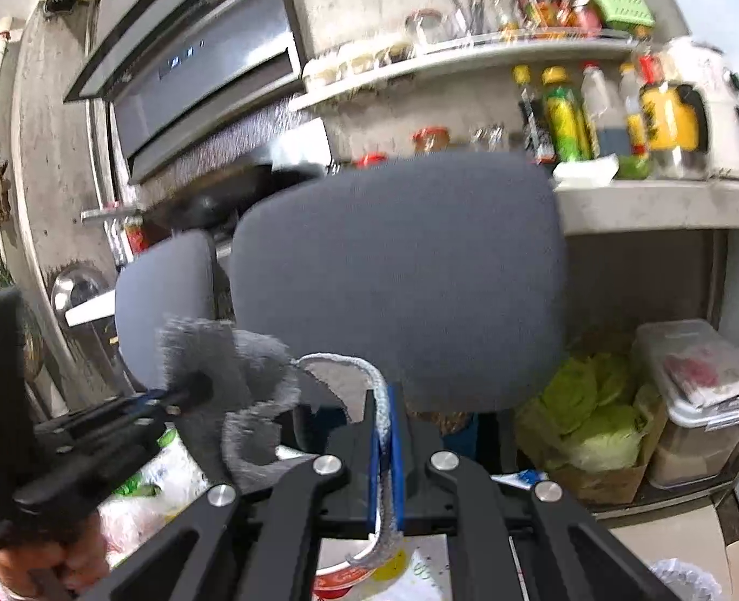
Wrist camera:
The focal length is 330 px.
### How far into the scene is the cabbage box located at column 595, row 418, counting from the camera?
The cabbage box located at column 595, row 418 sits about 53 centimeters away.

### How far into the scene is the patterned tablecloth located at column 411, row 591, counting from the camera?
The patterned tablecloth located at column 411, row 591 sits about 21 centimeters away.

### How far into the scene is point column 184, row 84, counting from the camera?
Point column 184, row 84 sits about 84 centimeters away.

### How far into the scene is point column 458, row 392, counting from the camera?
Point column 458, row 392 sits about 33 centimeters away.

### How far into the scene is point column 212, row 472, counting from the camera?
Point column 212, row 472 sits about 18 centimeters away.

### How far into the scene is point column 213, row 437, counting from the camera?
Point column 213, row 437 sits about 19 centimeters away.

